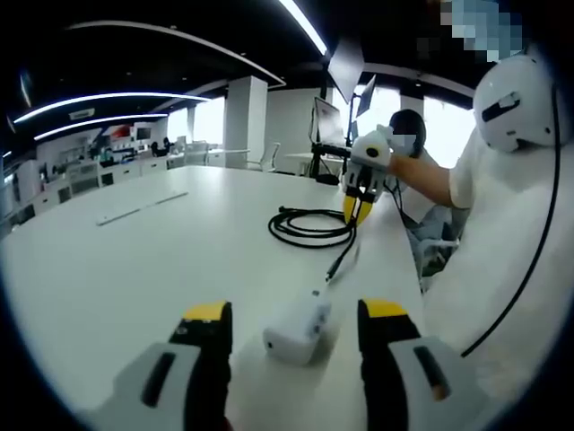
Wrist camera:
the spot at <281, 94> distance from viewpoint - 173.4 inches
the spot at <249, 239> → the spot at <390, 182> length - 31.8 inches
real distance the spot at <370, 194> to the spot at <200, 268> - 11.7 inches
